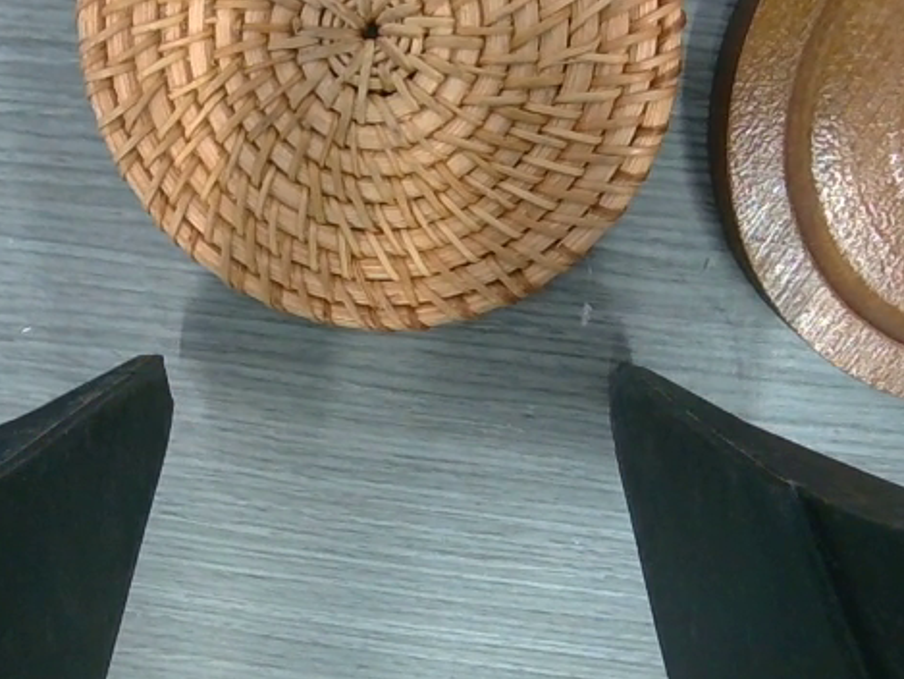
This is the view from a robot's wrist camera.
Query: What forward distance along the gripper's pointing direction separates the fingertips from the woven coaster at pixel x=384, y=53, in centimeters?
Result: Looks like 3.3 cm.
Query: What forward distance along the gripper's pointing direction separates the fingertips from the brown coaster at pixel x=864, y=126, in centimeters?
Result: Looks like 1.8 cm.
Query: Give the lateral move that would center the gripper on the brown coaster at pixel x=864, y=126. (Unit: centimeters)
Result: Best guess: 7.9 cm right.
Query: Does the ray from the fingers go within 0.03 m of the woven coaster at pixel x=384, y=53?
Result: no
